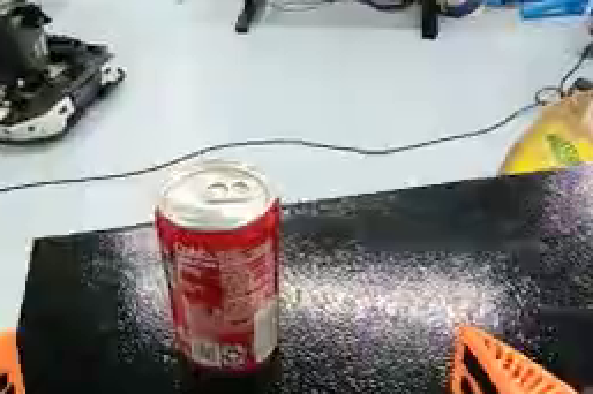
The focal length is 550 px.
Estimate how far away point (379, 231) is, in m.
0.382
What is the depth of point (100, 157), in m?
1.905
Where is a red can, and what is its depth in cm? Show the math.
Position in the image: (218, 215)
Opposite edges: (164, 267), (278, 267)
Size in the image = 278 - 164 = 114 px
Actual size ≈ 5.4 cm
Depth = focal length * actual size / size in the image = 550 * 5.4 / 114 = 26.1 cm
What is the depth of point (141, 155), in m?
1.904
